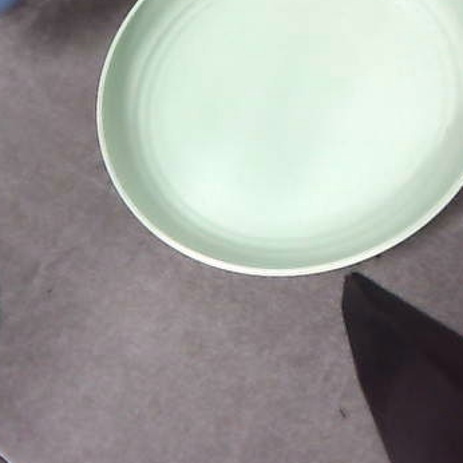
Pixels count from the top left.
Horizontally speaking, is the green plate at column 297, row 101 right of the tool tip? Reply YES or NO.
YES

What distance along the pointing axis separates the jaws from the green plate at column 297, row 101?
204 millimeters in the pointing direction.

